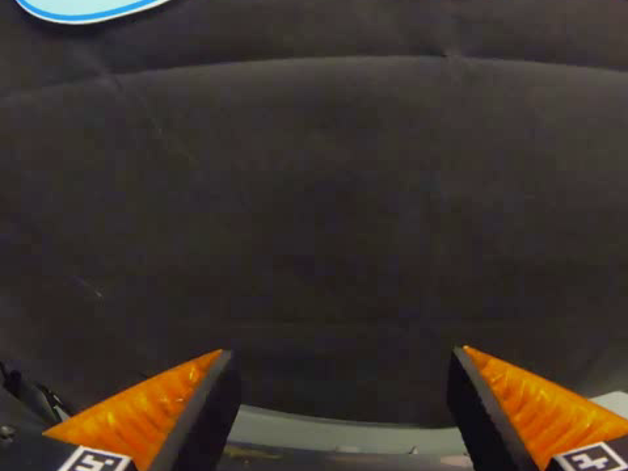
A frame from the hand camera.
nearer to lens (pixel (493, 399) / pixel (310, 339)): pixel (493, 399)
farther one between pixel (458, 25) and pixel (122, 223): pixel (122, 223)
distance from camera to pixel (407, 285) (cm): 45.9
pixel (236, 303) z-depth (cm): 50.5
